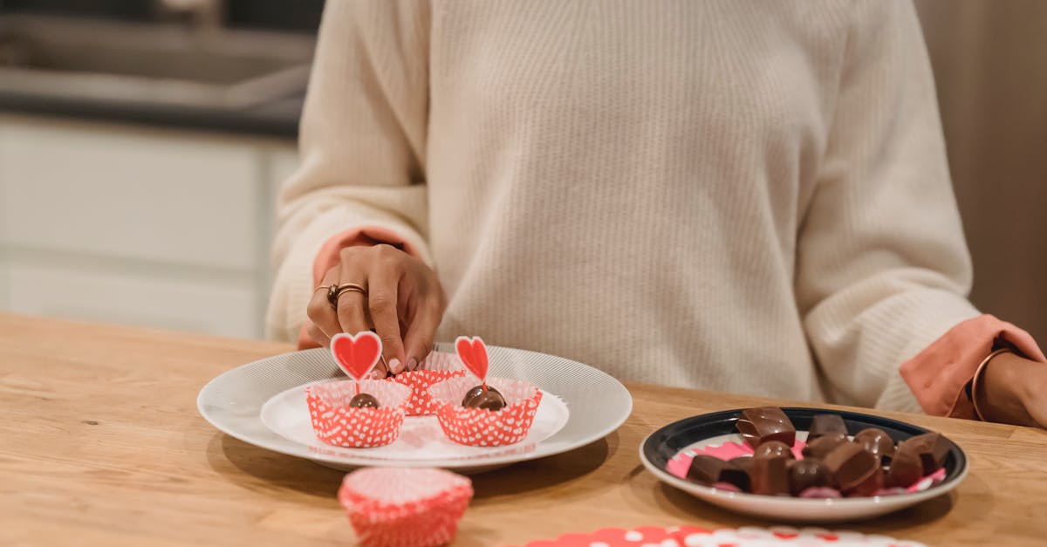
- Give an estimate of the distance between the white ceramic plate @ (316, 365) and the spot at (607, 35).
- 0.33 m
- Tell me how far into the scene the spot at (657, 79) sits, measured from the camera.
- 1.37 m
- the camera and the white ceramic plate @ (316, 365) less than 2 m apart? True or false?
- true
